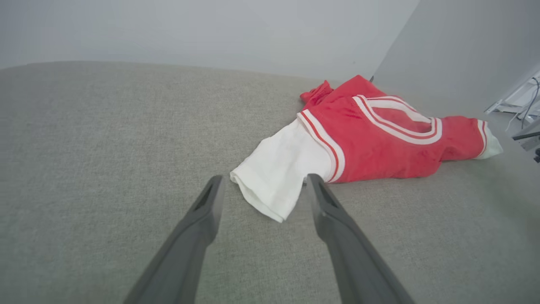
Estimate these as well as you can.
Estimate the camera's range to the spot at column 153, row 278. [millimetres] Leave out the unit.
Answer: 57
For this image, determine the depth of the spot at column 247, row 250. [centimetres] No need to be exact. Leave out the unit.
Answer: 18
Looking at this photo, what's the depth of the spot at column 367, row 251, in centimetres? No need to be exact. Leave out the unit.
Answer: 6
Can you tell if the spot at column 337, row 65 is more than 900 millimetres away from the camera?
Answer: no
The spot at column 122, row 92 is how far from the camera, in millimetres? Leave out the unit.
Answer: 278
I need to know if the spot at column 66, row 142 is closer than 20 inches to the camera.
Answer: yes
